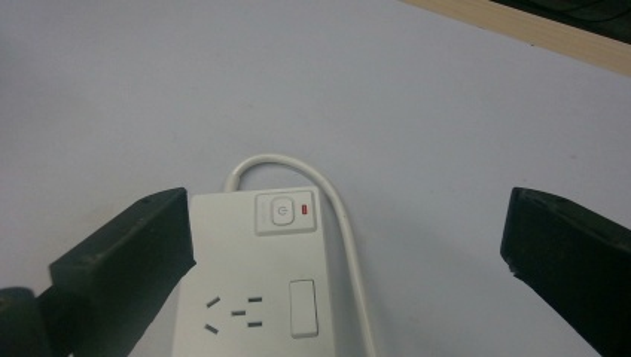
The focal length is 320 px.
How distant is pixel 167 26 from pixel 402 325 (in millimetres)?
364

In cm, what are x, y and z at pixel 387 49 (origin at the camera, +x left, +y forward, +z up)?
(-7.3, 32.4, 12.9)

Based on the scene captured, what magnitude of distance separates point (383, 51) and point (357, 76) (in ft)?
0.15

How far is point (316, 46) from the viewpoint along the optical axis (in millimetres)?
327

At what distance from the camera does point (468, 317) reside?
7.71 inches

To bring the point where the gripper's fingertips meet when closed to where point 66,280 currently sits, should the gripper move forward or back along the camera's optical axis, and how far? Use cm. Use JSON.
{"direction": "back", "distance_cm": 5.6}

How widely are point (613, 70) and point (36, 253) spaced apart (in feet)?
1.66

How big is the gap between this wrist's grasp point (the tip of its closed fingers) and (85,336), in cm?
7.7

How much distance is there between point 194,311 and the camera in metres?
0.18

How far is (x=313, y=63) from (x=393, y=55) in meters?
0.08

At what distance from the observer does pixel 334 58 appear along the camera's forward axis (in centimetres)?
31.7

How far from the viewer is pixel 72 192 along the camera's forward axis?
0.791 ft

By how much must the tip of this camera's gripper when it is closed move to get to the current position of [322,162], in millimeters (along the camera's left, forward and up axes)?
(3, 142, 18)

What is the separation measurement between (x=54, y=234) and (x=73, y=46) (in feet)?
0.70

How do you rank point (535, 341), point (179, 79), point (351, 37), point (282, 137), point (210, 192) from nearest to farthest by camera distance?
point (535, 341), point (210, 192), point (282, 137), point (179, 79), point (351, 37)

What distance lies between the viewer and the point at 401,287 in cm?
20.5

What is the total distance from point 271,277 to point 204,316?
0.134ft

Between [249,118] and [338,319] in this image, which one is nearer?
[338,319]

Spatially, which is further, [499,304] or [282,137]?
[282,137]

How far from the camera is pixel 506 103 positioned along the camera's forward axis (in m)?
0.29

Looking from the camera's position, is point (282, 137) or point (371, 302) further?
point (282, 137)

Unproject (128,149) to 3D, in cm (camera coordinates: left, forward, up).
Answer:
(15.2, 26.2, 2.3)

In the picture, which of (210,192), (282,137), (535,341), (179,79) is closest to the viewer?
(535,341)

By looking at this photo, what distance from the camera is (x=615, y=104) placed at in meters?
0.28

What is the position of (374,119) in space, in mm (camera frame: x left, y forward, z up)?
(-51, 277, 50)

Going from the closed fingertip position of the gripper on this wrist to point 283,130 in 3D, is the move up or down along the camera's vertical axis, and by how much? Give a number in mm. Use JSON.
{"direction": "up", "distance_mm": 47}

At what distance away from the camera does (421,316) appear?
7.74 inches
